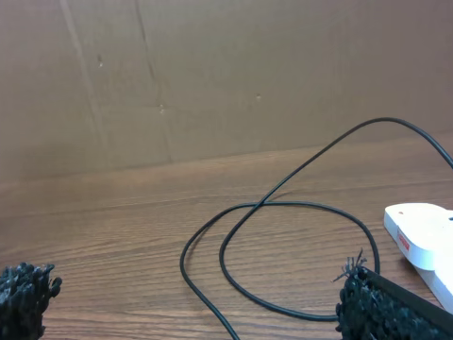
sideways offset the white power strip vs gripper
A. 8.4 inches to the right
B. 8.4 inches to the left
A
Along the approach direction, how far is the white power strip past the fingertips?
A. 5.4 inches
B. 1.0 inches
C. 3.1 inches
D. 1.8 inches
A
